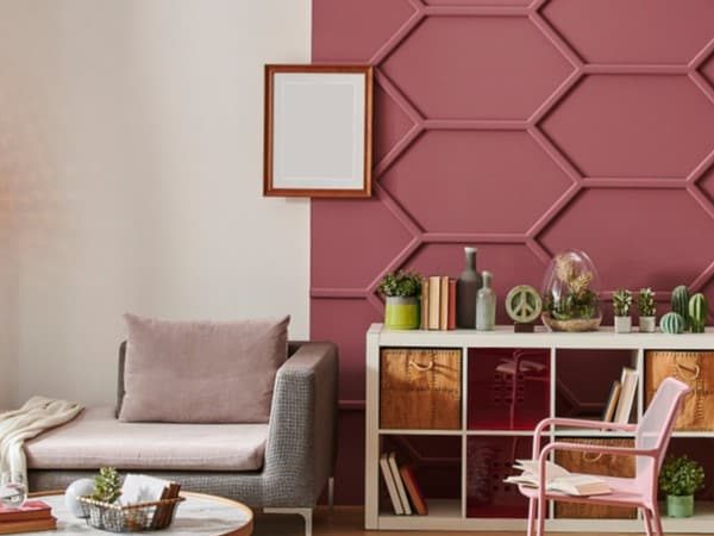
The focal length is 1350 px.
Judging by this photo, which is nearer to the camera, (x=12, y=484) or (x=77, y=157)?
(x=12, y=484)

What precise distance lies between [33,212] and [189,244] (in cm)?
63

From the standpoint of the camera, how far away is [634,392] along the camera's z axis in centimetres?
487

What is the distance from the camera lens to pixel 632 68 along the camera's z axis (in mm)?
5224

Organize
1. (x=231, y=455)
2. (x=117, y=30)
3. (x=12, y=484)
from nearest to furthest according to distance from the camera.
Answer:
1. (x=12, y=484)
2. (x=231, y=455)
3. (x=117, y=30)

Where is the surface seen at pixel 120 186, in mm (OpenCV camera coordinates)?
(-931, -321, 5290)

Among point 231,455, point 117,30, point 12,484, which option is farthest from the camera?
point 117,30

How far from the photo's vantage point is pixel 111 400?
17.5ft

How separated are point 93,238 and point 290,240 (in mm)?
780

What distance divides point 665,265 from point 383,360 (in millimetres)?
1229

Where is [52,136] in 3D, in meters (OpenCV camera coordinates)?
(-1.20, -0.52, 5.27)

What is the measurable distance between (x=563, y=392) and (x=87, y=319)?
1.89m

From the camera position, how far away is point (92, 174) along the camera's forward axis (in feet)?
17.3

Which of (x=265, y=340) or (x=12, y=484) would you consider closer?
(x=12, y=484)

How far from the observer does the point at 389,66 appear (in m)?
5.24

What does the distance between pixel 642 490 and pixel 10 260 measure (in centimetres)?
267

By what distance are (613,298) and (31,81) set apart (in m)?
2.40

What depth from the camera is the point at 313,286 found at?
530 centimetres

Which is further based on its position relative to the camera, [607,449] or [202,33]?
[202,33]

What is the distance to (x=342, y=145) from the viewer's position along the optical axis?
5.24 metres

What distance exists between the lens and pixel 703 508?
5.12 metres

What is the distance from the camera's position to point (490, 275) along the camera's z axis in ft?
16.3

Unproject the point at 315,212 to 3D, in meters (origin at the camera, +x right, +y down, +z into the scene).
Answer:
(-0.16, -0.22, 5.29)
